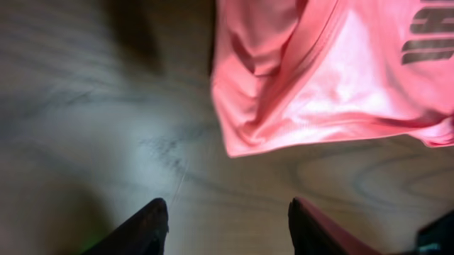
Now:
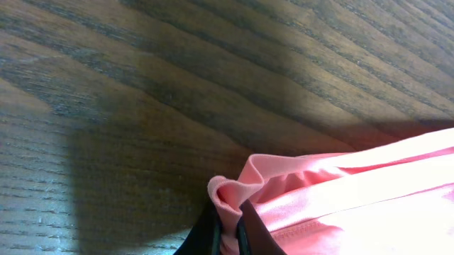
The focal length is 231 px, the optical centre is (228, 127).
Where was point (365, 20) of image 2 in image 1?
out of view
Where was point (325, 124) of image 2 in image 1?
out of view
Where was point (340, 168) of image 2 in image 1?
out of view
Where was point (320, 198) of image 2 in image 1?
out of view
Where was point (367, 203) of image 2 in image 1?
out of view
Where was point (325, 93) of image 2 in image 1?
out of view
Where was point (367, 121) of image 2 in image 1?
out of view
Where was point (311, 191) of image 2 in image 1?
out of view
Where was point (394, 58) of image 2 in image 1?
out of view
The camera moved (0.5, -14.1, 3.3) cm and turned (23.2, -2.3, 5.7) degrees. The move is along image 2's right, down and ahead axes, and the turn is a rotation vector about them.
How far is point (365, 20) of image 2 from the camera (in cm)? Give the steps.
Same point in image 1: out of view, so can't triangulate
Depth ≈ 11.7 cm
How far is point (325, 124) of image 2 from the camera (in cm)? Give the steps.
Same point in image 1: out of view, so can't triangulate
Depth ≈ 11.4 cm
